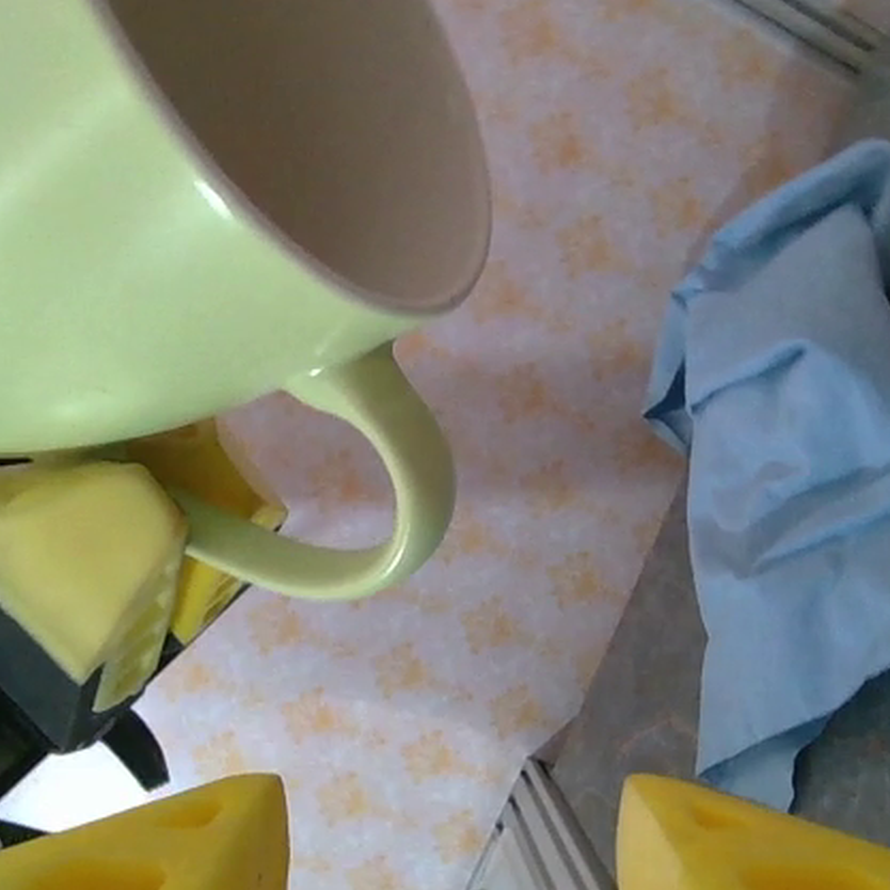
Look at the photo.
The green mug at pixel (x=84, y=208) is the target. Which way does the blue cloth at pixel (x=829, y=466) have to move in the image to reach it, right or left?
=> left
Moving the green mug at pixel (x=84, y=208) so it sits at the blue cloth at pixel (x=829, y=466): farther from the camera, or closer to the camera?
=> farther
